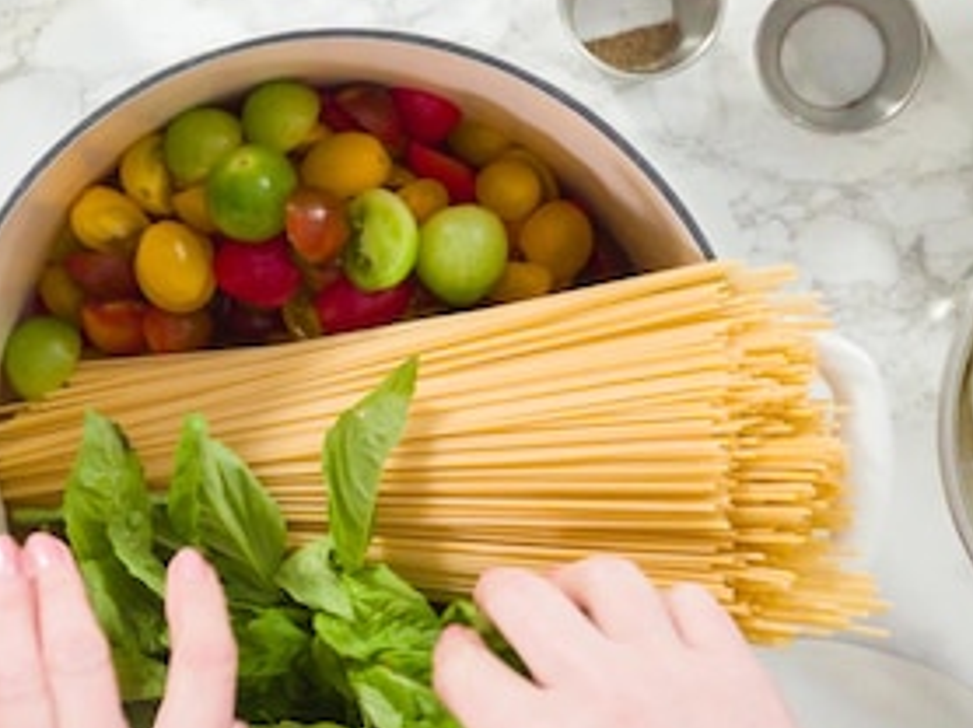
Euclidean distance the dry spaghetti noodle near column 533, row 439 to the white enameled dutch oven near column 40, row 229: 160mm
the dry spaghetti noodle near column 533, row 439 tip-to-tip length: 245mm
